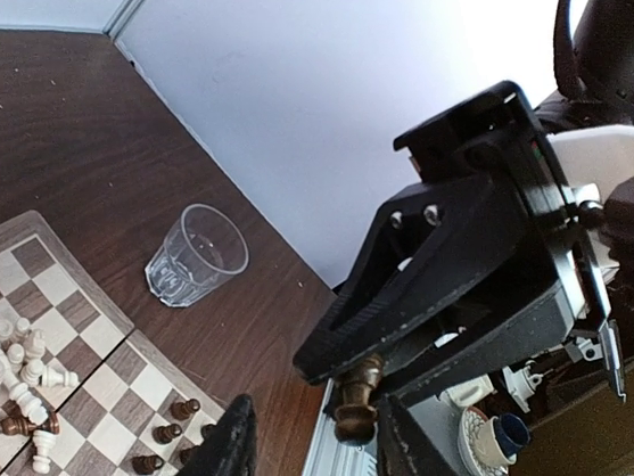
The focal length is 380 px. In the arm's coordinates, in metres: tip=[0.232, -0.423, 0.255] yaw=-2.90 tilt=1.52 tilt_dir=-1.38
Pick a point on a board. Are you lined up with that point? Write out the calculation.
Board: at (14, 271)
Where the gripper would land if it went straight down: below the image
Offset right in the image ~ -0.128 m
Offset up in the image ~ 0.128 m
Image right, in the arm's axes = (cos(yaw), sin(yaw)) = (cos(-2.90), sin(-2.90)) = (-0.971, -0.239)
Image up, in the arm's axes = (-sin(yaw), cos(yaw)) = (0.239, -0.971)
Move = offset right * image right + offset up * image up = -0.128 * (-0.971, -0.239) + 0.128 * (0.239, -0.971) = (0.155, -0.094) m
Goal = tip + move = (0.232, -0.423) + (0.155, -0.094) = (0.387, -0.517) m
Length of the move = sqrt(0.155**2 + (-0.094)**2) = 0.181 m
Lined up (within 0.02 m)? 0.181 >= 0.02, so no
